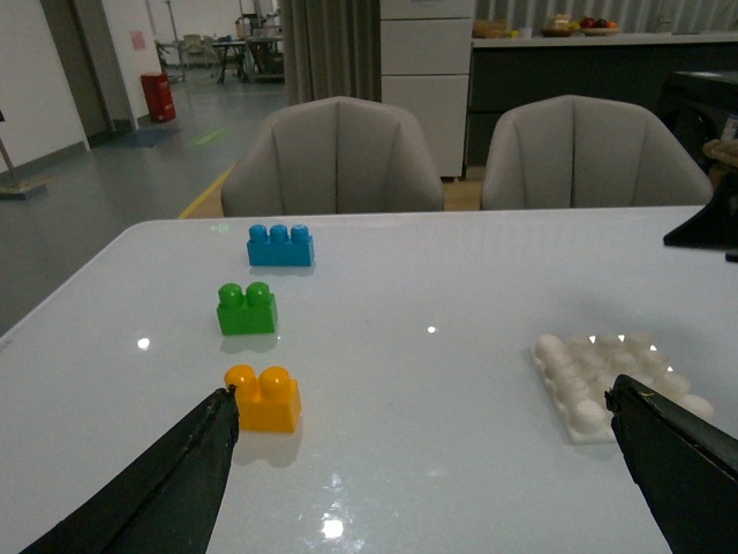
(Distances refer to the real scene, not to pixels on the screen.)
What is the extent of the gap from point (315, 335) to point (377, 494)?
0.743 ft

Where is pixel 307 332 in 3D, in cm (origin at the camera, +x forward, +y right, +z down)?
(55.7, -7.4, 5.9)

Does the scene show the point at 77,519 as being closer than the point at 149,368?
Yes

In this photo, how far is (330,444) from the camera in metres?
0.407

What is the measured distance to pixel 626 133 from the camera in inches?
37.81

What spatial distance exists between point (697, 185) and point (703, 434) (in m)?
1.061

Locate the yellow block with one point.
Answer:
(263,399)

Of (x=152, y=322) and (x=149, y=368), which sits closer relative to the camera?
(x=149, y=368)

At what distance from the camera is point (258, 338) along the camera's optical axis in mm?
547

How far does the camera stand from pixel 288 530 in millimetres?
339

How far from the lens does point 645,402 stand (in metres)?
0.089

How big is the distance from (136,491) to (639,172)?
1.111 metres

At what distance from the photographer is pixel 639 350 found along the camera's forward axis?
466mm

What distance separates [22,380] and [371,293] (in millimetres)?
415

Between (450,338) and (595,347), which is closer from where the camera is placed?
(595,347)

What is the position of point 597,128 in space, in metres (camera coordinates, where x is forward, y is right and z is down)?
(0.967, 0.485, -0.328)

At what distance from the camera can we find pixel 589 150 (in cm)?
97.3

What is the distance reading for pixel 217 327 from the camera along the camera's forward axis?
57.1cm
